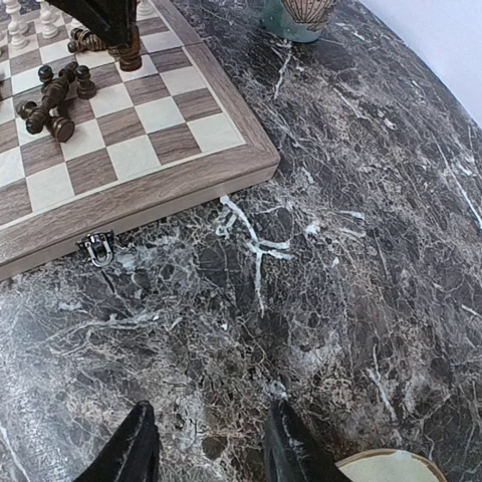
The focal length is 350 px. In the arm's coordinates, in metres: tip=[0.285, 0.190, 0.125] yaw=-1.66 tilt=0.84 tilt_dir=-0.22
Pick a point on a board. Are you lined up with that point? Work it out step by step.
Board: pixel (2, 201)
Where the gripper would land if lowered straight down: (186, 395)
Gap right in the picture ≈ -0.131 m
Gap up in the picture ≈ 0.116 m
Picture right, in the arm's axes = (cos(yaw), sin(yaw)) = (cos(-1.66), sin(-1.66)) = (-0.089, -0.996)
Picture up, in the arm's axes = (-sin(yaw), cos(yaw)) = (0.996, -0.089)
Move = gap right × picture right + gap up × picture up = -0.131 × (-0.089, -0.996) + 0.116 × (0.996, -0.089) = (0.127, 0.120) m
Goal = tip + move = (0.285, 0.190) + (0.127, 0.120) = (0.412, 0.310) m
Length of the move = √(0.127² + 0.120²) = 0.175 m
Lined up (within 0.02 m)? 0.175 ≥ 0.02, so no
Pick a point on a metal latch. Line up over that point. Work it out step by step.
Metal latch: pixel (97, 243)
Where the gripper would land if lowered straight down: (186, 395)
Gap right in the picture ≈ -0.061 m
Gap up in the picture ≈ 0.095 m
Picture right, in the arm's axes = (cos(yaw), sin(yaw)) = (cos(-1.66), sin(-1.66)) = (-0.089, -0.996)
Picture up, in the arm's axes = (-sin(yaw), cos(yaw)) = (0.996, -0.089)
Move = gap right × picture right + gap up × picture up = -0.061 × (-0.089, -0.996) + 0.095 × (0.996, -0.089) = (0.100, 0.052) m
Goal = tip + move = (0.285, 0.190) + (0.100, 0.052) = (0.385, 0.242) m
Length of the move = √(0.100² + 0.052²) = 0.113 m
Lined up before the move (within 0.02 m)? 0.113 ≥ 0.02, so no
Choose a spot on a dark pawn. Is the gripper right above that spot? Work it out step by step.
Dark pawn: pixel (86, 89)
Where the gripper would land if lowered straight down: (186, 395)
Gap right in the picture ≈ -0.085 m
Gap up in the picture ≈ 0.210 m
Picture right, in the arm's axes = (cos(yaw), sin(yaw)) = (cos(-1.66), sin(-1.66)) = (-0.089, -0.996)
Picture up, in the arm's axes = (-sin(yaw), cos(yaw)) = (0.996, -0.089)
Move = gap right × picture right + gap up × picture up = -0.085 × (-0.089, -0.996) + 0.210 × (0.996, -0.089) = (0.217, 0.066) m
Goal = tip + move = (0.285, 0.190) + (0.217, 0.066) = (0.502, 0.256) m
Length of the move = √(0.217² + 0.066²) = 0.227 m
Lined up (within 0.02 m)? 0.227 ≥ 0.02, so no
